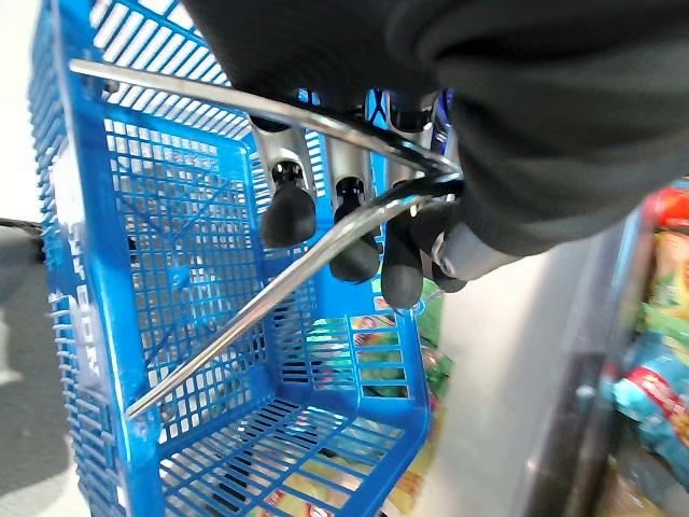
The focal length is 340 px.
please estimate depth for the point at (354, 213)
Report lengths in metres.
Close to 0.095 metres.
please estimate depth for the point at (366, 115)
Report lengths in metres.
Close to 0.116 metres.
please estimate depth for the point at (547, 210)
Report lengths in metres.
Close to 0.068 metres.
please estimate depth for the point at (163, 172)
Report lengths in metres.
Close to 0.368 metres.
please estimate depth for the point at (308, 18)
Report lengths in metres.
Close to 0.062 metres.
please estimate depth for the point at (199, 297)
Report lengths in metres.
Close to 0.386 metres.
